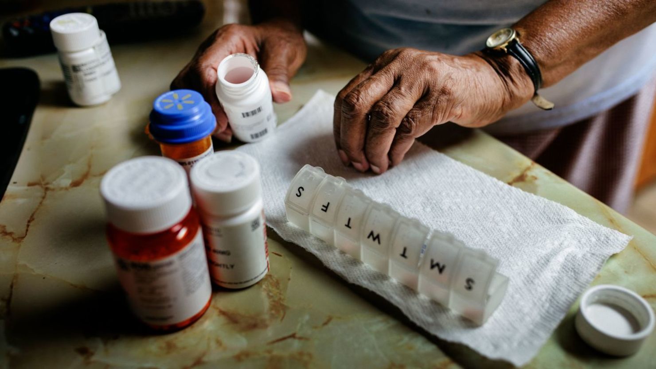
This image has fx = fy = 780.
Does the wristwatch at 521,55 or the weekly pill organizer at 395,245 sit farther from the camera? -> the wristwatch
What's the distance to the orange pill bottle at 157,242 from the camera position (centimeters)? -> approx. 38.2 cm
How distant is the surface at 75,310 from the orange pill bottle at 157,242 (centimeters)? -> approx. 9.3 cm
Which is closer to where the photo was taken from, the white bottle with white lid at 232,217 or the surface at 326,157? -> the white bottle with white lid at 232,217
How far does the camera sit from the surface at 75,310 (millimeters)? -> approx. 440 mm
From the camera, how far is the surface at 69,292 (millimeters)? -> approx. 450 mm
